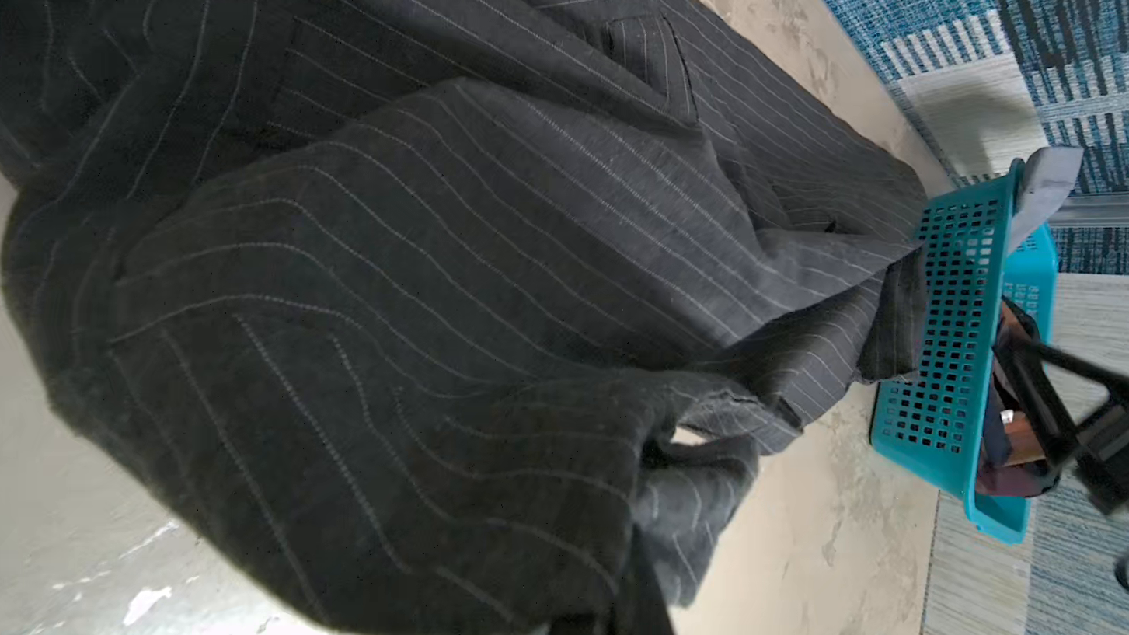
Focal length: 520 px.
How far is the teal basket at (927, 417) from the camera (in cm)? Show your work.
Physical size ≈ 30.1 cm
Opposite edges: (948, 492), (984, 183)
Size in the image = √((984 - 948)² + (492 - 183)²) = 311 px
Distance = focal length × physical size / size in the image = 520 × 30.1 / 311 = 50.3 cm
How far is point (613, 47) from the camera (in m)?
0.28
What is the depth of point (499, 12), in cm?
21.0
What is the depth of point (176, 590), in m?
0.19
